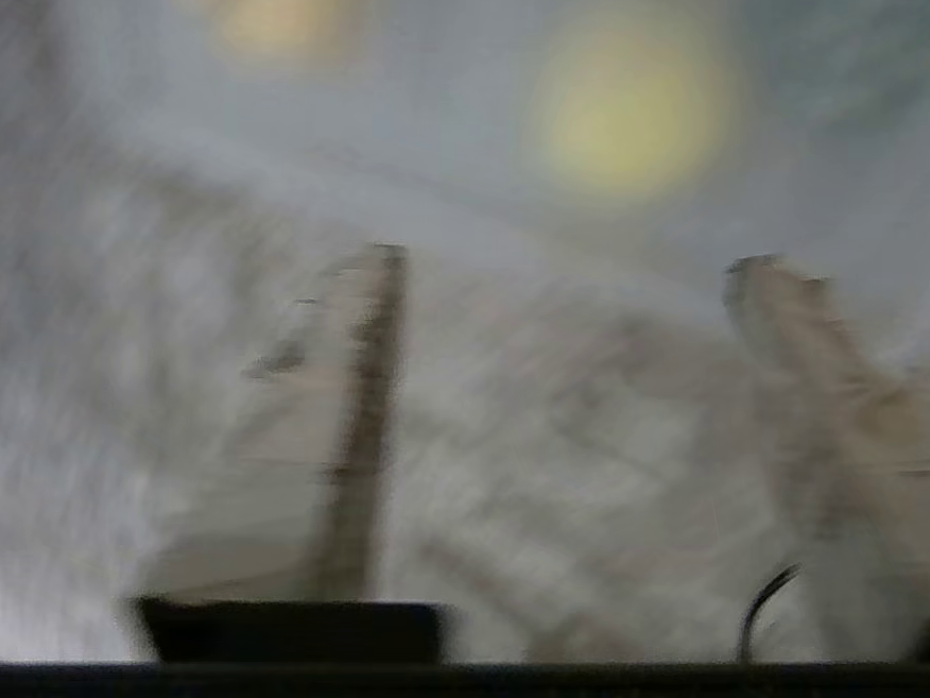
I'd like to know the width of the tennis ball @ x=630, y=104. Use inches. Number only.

2.9

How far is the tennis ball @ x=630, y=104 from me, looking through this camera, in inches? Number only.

10.2

